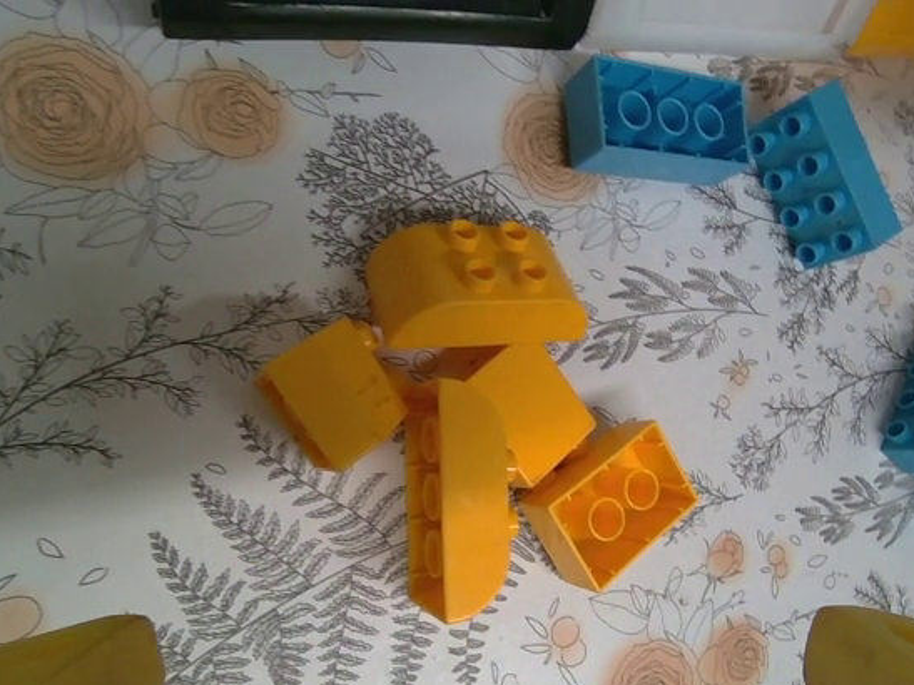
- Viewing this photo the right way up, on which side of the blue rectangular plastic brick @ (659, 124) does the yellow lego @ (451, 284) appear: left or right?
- Left.
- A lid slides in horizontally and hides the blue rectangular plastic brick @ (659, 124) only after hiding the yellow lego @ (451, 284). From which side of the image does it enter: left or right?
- Left.
